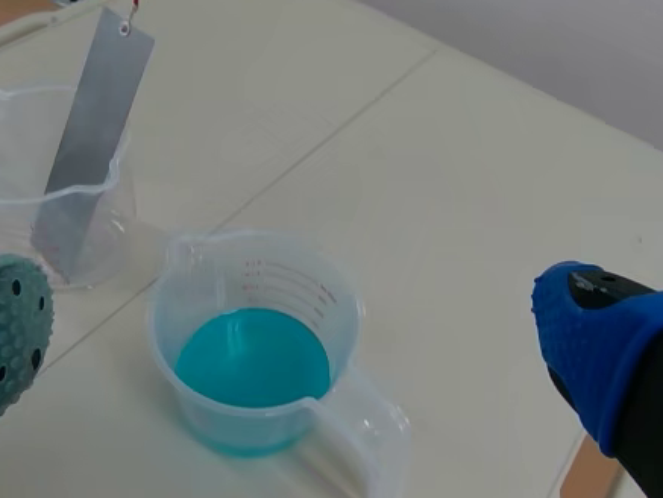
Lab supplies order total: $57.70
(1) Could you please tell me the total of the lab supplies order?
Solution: $57.70
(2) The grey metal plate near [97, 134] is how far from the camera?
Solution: The depth is 32.5 cm.
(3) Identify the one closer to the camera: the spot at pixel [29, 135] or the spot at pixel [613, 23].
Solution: The spot at pixel [29, 135] is closer to the camera.
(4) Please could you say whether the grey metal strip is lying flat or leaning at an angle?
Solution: Leaning at an angle
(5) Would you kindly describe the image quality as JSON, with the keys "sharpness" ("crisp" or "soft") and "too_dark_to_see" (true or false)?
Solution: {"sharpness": "soft", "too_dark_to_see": false}
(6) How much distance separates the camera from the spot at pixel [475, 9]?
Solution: Close to 66.6 cm.
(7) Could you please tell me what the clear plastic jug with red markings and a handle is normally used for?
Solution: Measuring and pouring liquids
